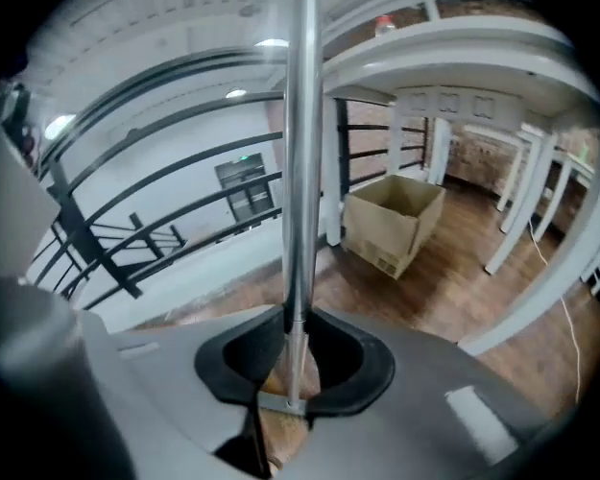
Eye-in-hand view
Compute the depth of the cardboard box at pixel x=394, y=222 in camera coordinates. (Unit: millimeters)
Close to 391 millimeters.

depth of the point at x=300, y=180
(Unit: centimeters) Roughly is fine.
About 7 centimeters from the camera.

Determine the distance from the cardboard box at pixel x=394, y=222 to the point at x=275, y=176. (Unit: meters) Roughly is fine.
Estimated: 0.52 meters.

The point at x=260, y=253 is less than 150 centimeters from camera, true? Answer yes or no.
yes

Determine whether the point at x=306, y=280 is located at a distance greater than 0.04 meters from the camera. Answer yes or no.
yes

